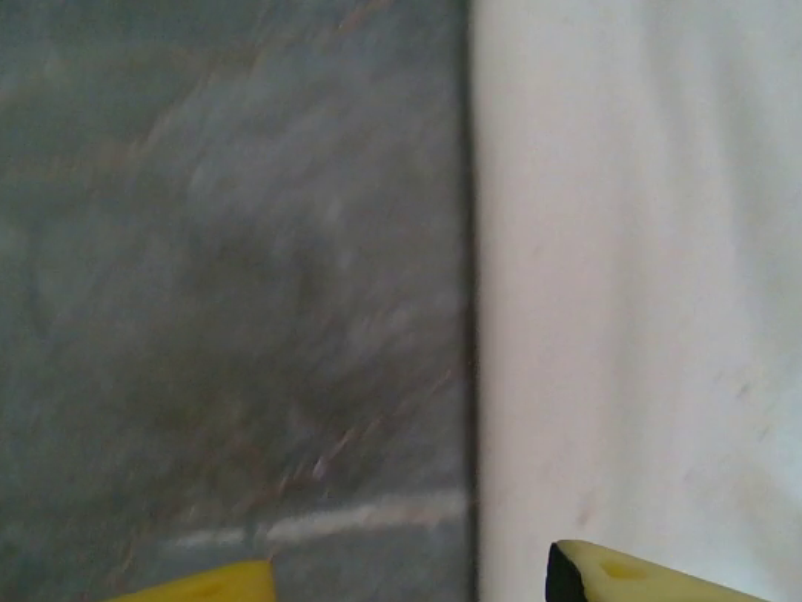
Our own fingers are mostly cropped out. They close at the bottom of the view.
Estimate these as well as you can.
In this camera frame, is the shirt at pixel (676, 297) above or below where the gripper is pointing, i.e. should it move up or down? Up.
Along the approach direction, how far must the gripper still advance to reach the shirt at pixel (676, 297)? 67 millimetres.
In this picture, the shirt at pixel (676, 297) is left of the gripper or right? Right.
